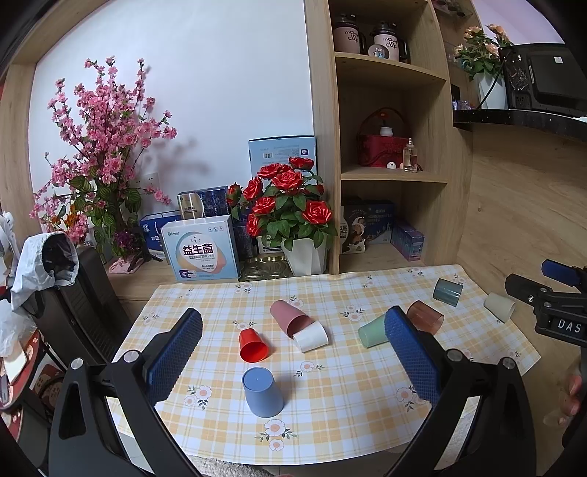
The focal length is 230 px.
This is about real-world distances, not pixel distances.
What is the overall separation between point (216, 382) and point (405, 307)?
553 millimetres

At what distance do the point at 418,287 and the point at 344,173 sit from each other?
0.457 meters

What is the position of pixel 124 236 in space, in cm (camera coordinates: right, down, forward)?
(-84.6, -3.5, 91.4)

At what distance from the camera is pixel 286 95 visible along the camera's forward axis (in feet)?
2.723

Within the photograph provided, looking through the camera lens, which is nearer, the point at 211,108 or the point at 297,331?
the point at 297,331

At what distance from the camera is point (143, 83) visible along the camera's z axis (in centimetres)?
72.5

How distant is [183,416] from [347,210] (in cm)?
87.8

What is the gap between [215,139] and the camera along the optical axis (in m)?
0.899

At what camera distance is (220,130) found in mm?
882

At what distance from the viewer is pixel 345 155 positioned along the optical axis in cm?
91.9

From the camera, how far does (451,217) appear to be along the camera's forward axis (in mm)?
696

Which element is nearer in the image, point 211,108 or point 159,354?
point 159,354

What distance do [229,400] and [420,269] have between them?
77.5 cm

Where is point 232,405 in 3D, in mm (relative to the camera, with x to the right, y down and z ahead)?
(-122, 330, 363)

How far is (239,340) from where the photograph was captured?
491 mm

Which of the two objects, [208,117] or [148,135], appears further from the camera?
[208,117]

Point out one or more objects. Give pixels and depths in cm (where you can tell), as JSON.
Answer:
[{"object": "pink cup", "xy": [290, 317], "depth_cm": 51.6}, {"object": "red cup", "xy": [252, 346], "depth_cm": 49.7}, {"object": "blue cup", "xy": [262, 392], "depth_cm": 30.8}, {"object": "checked tablecloth", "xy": [330, 415], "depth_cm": 33.8}, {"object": "white cup", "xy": [311, 338], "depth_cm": 47.7}, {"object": "black chair", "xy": [84, 308]}]

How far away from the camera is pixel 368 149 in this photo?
811 millimetres
